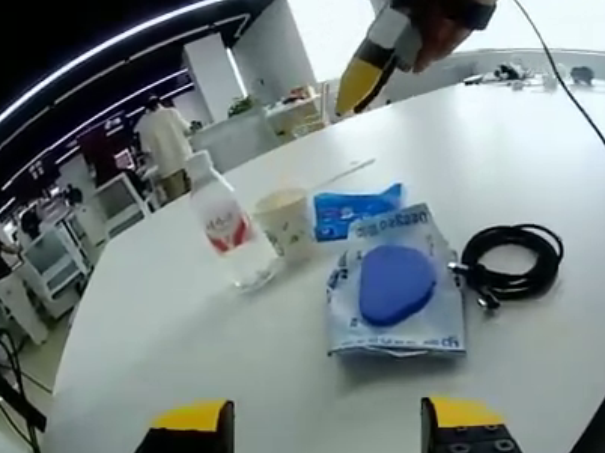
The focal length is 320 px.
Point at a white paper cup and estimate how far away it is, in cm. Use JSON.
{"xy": [282, 218], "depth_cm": 36.5}
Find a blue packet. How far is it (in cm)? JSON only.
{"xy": [336, 211], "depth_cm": 45.0}
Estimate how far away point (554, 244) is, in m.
0.274
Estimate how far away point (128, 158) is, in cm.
287.5
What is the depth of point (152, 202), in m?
2.568
